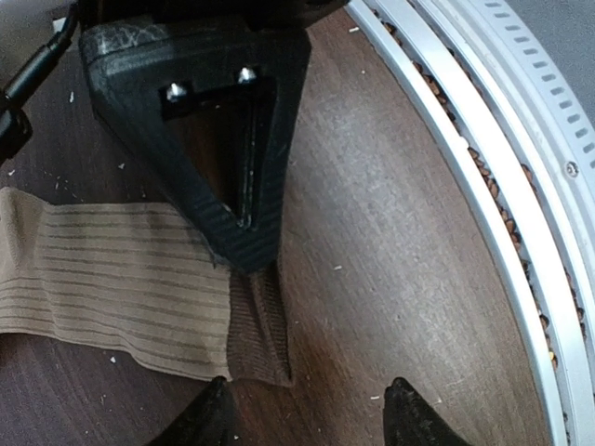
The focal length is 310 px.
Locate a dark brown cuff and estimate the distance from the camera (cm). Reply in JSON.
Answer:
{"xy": [256, 325], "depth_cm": 13.6}

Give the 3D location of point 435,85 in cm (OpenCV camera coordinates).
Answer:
(7.5, -8.5, 15.7)

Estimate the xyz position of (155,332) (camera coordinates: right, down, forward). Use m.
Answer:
(-0.073, 0.048, 0.135)

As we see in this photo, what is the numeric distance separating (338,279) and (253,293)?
0.04 meters

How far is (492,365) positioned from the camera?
13.2cm

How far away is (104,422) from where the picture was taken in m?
0.13

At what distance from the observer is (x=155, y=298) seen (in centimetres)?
13.7

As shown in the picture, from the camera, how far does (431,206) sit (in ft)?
0.47

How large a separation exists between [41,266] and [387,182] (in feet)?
0.66

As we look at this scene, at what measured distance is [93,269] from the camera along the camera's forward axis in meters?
0.14

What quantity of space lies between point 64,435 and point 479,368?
0.24m

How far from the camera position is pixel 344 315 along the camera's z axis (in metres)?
0.14

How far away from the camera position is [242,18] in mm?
73

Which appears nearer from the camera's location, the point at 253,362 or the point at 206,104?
the point at 206,104

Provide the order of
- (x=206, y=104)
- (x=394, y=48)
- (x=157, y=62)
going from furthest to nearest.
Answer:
(x=394, y=48), (x=206, y=104), (x=157, y=62)

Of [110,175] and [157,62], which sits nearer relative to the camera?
[157,62]

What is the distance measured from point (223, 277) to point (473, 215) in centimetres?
12.7

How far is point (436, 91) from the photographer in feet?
0.51
